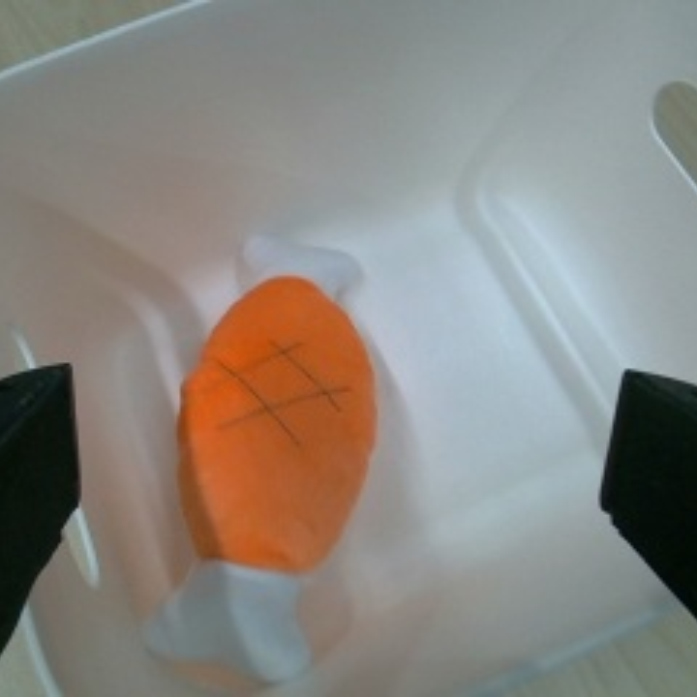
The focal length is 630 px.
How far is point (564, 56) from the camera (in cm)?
25.2
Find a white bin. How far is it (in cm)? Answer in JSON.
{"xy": [422, 135], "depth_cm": 28.2}
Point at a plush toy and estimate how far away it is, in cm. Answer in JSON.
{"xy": [277, 428], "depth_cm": 22.1}
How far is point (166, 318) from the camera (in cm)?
30.3
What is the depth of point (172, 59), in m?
0.192
